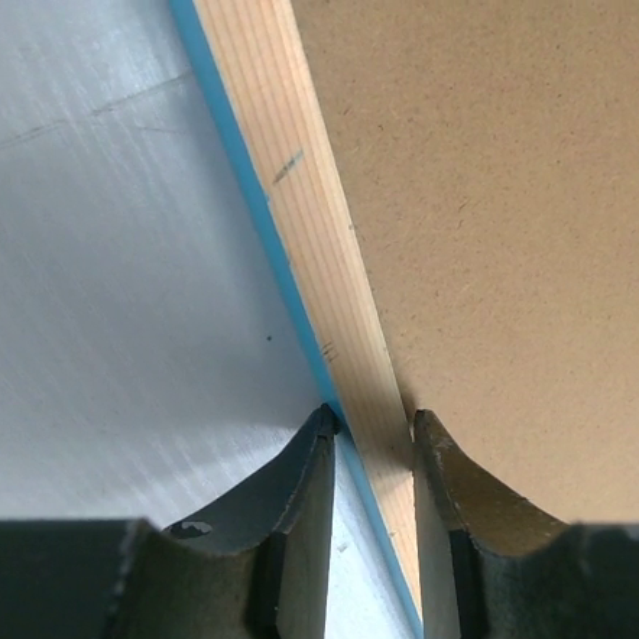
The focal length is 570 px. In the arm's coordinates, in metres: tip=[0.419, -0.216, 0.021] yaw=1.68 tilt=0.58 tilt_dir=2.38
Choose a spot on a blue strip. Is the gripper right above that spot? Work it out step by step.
Blue strip: pixel (256, 213)
Spot straight below the gripper: (374, 421)
Offset right in the picture ≈ -0.025 m
Offset up in the picture ≈ 0.058 m
Picture right, in the arm's axes = (cos(yaw), sin(yaw)) = (cos(1.68), sin(1.68)) = (-0.109, 0.994)
Picture up, in the arm's axes = (-sin(yaw), cos(yaw)) = (-0.994, -0.109)
Move = offset right × picture right + offset up × picture up = -0.025 × (-0.109, 0.994) + 0.058 × (-0.994, -0.109) = (-0.055, -0.031) m
New position = tip + move = (0.419, -0.216) + (-0.055, -0.031) = (0.364, -0.247) m
Distance to move = √((-0.055)² + (-0.031)²) = 0.063 m
Lined up (within 0.02 m)? 0.063 ≥ 0.02, so no
